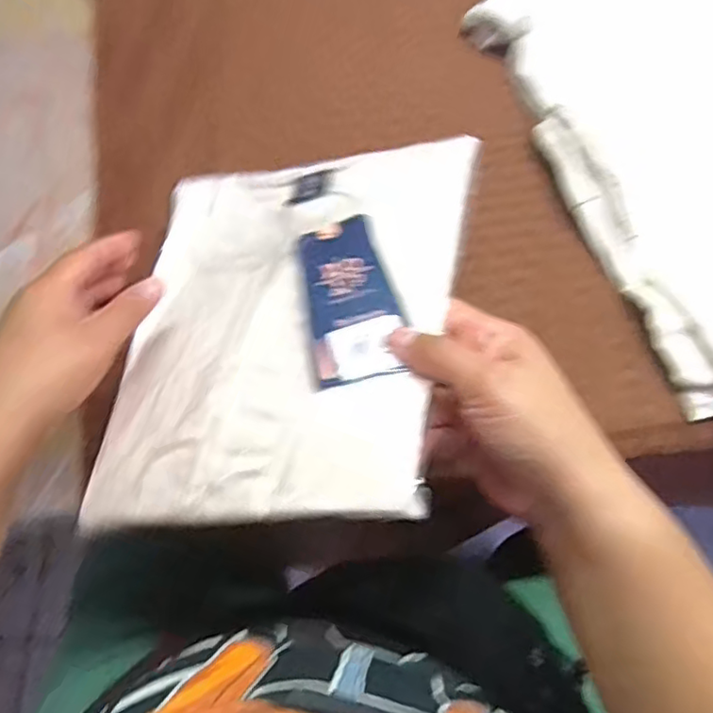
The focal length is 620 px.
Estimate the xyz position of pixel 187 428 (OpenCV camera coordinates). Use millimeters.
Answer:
(-88, 37, 320)

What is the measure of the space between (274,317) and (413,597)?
0.209m

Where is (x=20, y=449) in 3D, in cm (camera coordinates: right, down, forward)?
(-16.3, 4.5, 29.8)

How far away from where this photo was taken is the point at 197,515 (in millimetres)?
292

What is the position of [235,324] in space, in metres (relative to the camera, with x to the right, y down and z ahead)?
(-0.068, -0.018, 0.347)

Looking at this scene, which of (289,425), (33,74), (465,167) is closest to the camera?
(289,425)

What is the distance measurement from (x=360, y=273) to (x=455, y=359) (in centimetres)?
8.7

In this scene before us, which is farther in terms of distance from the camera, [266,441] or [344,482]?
[266,441]

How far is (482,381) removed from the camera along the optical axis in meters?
0.261

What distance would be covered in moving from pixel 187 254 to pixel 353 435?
21.5 centimetres

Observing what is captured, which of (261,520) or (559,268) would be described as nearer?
(261,520)

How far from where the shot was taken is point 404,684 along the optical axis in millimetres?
305

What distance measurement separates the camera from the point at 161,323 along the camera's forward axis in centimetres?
39.2

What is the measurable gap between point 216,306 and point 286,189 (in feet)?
0.336

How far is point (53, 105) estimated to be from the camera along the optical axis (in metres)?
0.479

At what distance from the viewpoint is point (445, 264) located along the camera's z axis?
0.325m

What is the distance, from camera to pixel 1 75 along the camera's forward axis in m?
0.496

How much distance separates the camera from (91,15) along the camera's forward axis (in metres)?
0.513

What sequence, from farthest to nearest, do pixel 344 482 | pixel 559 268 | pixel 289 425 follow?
pixel 559 268, pixel 289 425, pixel 344 482

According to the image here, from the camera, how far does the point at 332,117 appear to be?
1.639 ft

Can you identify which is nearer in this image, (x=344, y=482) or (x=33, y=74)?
(x=344, y=482)

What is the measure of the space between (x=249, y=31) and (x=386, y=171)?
0.230 meters

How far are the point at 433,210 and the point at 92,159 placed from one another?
278mm
